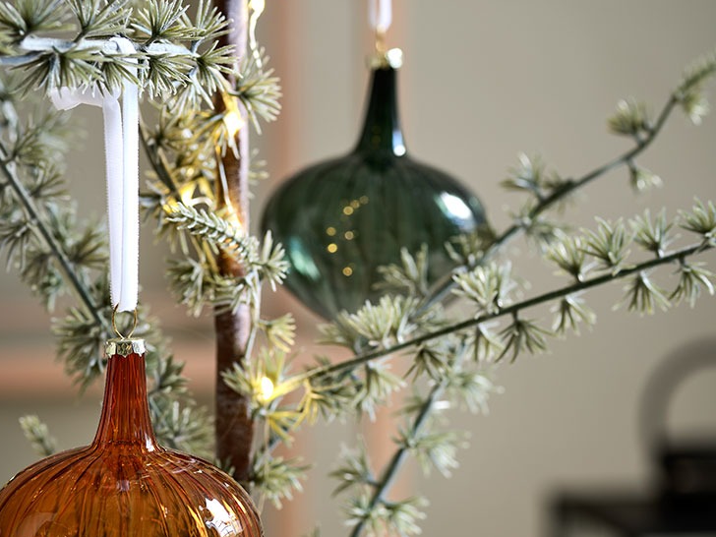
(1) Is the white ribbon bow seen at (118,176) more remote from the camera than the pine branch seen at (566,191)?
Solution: no
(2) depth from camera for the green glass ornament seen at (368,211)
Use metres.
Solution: About 0.616 m from the camera.
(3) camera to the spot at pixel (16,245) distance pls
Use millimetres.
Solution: The depth is 567 mm.
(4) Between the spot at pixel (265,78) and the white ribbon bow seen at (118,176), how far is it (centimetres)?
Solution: It's about 7.9 cm.
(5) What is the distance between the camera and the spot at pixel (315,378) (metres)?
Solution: It's about 0.564 m away.
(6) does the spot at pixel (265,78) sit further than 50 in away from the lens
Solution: no
